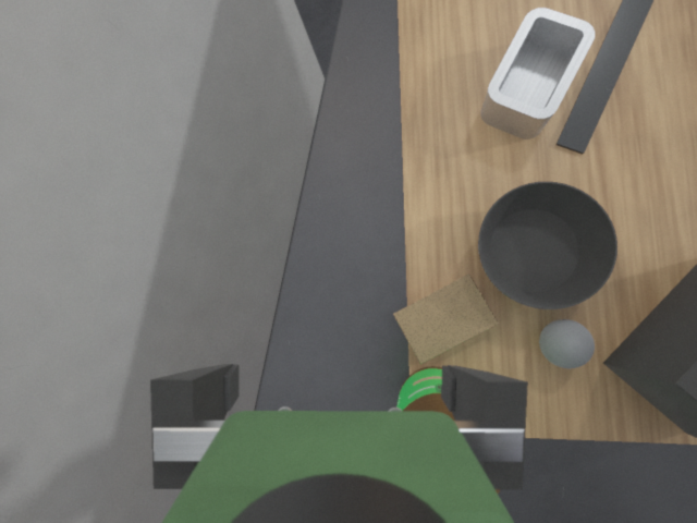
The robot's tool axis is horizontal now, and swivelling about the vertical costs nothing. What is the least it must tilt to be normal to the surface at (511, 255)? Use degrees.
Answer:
90 deg
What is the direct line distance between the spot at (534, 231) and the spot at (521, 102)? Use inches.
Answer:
4 inches
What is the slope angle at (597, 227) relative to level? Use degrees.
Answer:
70 deg
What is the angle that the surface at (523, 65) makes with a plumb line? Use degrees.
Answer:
90 deg
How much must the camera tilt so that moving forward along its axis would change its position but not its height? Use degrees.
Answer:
78 deg
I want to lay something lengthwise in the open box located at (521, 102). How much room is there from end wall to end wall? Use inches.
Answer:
3 inches
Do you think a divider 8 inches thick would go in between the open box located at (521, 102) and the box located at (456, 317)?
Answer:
no
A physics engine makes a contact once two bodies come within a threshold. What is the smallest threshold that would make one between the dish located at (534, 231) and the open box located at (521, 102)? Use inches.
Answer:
2 inches
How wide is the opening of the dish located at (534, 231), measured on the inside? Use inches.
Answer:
4 inches
